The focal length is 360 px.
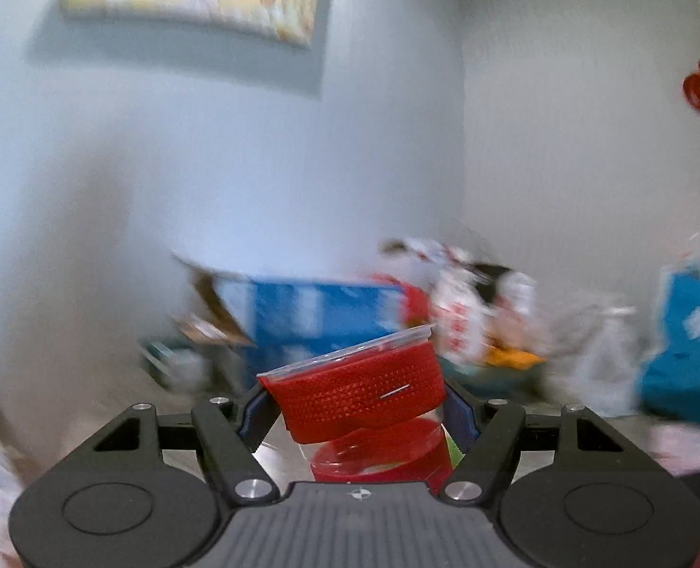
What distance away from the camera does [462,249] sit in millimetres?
1140

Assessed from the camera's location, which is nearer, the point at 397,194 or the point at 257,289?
the point at 257,289

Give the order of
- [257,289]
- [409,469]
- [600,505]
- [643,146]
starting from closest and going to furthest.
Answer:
[600,505], [409,469], [257,289], [643,146]

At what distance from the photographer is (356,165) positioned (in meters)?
0.94

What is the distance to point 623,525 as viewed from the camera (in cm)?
3.5

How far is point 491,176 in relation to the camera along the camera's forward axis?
1.11 meters

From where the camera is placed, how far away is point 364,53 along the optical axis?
3.027 ft

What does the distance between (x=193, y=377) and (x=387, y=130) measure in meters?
0.84

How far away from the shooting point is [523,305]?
0.60 metres

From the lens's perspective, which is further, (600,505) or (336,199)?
(336,199)

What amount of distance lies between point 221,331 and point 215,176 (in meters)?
0.37

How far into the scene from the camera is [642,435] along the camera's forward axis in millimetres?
379

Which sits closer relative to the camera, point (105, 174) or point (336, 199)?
point (105, 174)

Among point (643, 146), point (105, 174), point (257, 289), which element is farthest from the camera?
point (643, 146)

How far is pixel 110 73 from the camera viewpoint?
1.804 ft

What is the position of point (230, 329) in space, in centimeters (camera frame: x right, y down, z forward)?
(-19.8, 7.4, 56.2)

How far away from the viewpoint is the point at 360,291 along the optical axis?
2.092 ft

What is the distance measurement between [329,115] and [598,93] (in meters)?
0.82

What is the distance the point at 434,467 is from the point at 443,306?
0.57m

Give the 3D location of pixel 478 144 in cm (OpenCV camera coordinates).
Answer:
(45.4, -50.1, 113.8)

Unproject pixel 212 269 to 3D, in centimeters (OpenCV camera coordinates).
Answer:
(-29.9, -3.4, 73.3)

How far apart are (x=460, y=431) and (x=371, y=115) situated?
100.2 cm
